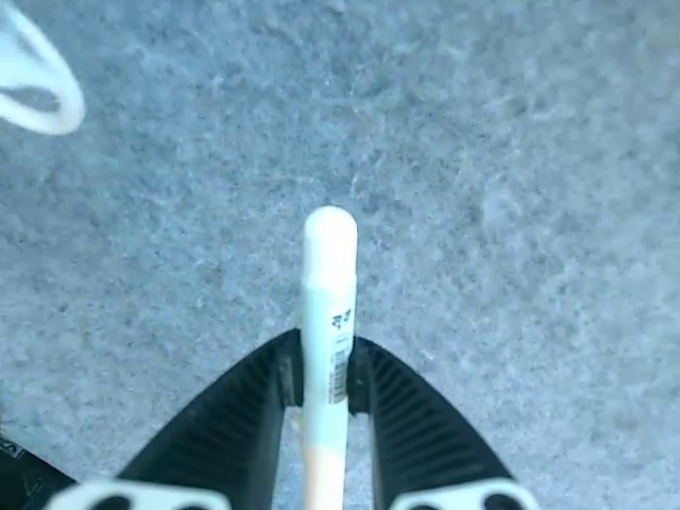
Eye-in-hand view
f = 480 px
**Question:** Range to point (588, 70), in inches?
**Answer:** 6.7 in

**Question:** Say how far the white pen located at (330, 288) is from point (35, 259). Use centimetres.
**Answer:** 16.3 cm

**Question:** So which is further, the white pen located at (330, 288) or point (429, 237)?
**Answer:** point (429, 237)

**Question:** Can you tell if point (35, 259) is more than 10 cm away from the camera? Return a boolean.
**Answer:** true

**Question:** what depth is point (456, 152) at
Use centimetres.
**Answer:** 18.3 cm

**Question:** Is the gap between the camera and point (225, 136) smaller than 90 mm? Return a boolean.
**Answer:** false

